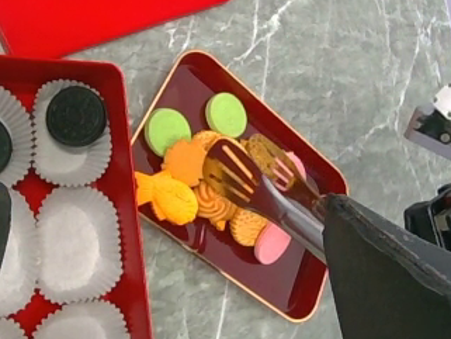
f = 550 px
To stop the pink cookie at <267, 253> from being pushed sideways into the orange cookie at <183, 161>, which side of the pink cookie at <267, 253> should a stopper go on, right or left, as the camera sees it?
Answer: left
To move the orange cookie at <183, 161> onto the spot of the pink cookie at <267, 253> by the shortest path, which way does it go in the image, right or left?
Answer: right
